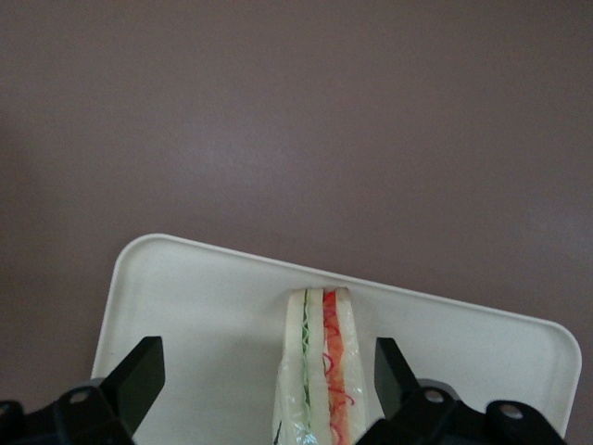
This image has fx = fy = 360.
Could you tell me how far apart the surface at (222,338) and the surface at (469,270) really are?
About 206 millimeters.
Estimate, in the real 3D scene, the distance from the surface at (284,228) to the surface at (512,119).
About 204 millimeters.
What depth would a depth sensor at the camera report for the surface at (222,338)?
About 286 millimeters.
Distance from the surface at (94,262) to the surface at (129,187)?
About 66 millimeters.
please estimate depth for the surface at (284,228)
About 286 millimeters.
